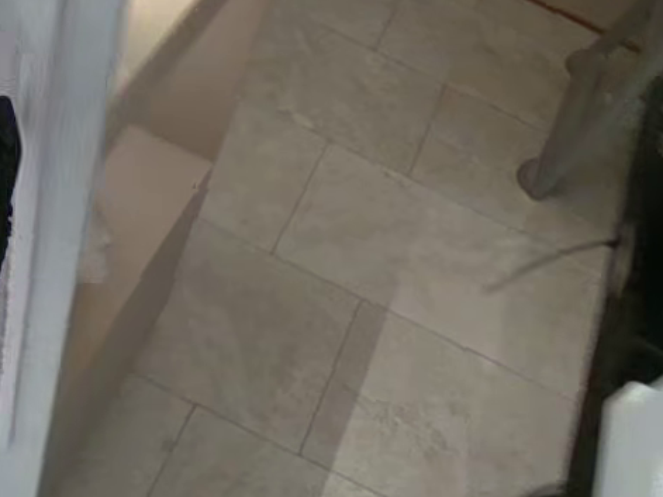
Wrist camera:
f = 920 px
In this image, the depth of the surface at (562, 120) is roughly 2.05 m.
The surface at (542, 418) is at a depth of 1.67 m.
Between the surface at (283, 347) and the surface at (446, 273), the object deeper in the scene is the surface at (446, 273).
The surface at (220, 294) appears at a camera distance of 1.54 m.
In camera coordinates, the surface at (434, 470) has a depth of 1.53 m.
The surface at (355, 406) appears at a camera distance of 1.53 m.
